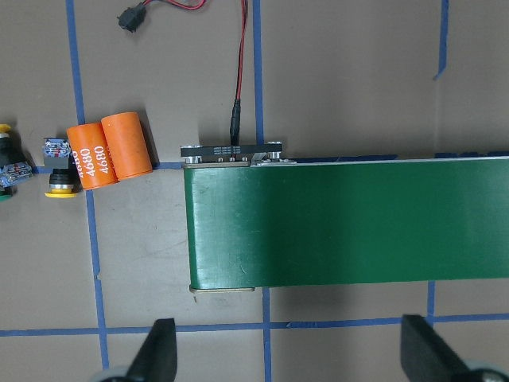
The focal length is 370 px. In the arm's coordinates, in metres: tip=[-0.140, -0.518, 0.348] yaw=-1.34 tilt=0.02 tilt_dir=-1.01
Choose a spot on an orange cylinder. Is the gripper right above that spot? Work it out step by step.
Orange cylinder: at (122, 127)
Going straight down, the gripper lands at: (265, 215)
Error right in the picture ≈ -0.175 m
Error up in the picture ≈ 0.108 m
Picture right, in the arm's axes = (cos(yaw), sin(yaw)) = (cos(-1.34), sin(-1.34)) = (0.229, -0.973)
Picture up, in the arm's axes = (-sin(yaw), cos(yaw)) = (0.973, 0.229)
Move = error right · picture right + error up · picture up = -0.175 · (0.229, -0.973) + 0.108 · (0.973, 0.229) = (0.065, 0.195) m
New position = tip + move = (-0.140, -0.518) + (0.065, 0.195) = (-0.075, -0.323) m
Length of the move = √(0.065² + 0.195²) = 0.206 m
Lined up (within 0.02 m)? 0.206 ≥ 0.02, so no
